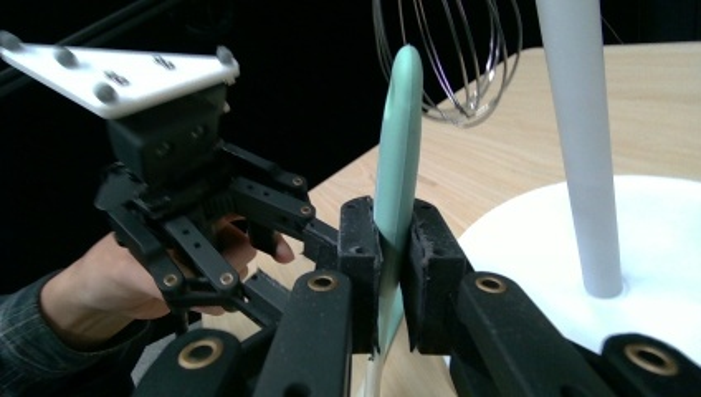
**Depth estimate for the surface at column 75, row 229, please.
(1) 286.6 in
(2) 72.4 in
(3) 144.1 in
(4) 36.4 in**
(4)

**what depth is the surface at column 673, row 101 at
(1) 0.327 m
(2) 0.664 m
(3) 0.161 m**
(1)

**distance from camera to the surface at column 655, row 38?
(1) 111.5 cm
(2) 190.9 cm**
(1)

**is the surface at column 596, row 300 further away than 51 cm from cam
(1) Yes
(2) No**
(2)

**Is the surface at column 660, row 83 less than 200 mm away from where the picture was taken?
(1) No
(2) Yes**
(1)

